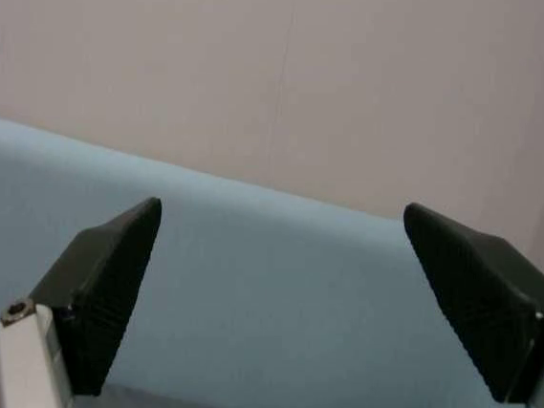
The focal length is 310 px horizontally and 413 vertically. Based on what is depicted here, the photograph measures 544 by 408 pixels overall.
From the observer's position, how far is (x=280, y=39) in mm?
708

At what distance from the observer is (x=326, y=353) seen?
2.365 feet

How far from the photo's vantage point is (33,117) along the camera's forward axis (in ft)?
2.22

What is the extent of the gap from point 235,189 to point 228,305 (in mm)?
194

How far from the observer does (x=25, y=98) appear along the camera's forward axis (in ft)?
2.20

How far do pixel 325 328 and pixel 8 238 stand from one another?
0.70 metres

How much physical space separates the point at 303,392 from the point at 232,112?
1.731 feet

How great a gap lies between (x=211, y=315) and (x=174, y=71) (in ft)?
1.39

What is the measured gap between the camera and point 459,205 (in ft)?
2.70

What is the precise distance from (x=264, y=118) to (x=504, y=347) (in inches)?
27.23

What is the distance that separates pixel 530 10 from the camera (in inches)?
29.72

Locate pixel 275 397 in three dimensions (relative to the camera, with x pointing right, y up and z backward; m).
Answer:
(0.008, -0.345, -0.731)

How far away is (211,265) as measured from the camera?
2.193ft

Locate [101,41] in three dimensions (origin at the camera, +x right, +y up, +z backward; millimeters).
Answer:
(-376, 269, -667)

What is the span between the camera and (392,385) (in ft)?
2.44

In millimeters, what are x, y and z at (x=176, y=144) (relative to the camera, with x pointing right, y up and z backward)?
(-230, 106, -734)

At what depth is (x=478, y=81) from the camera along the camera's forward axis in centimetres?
77.5
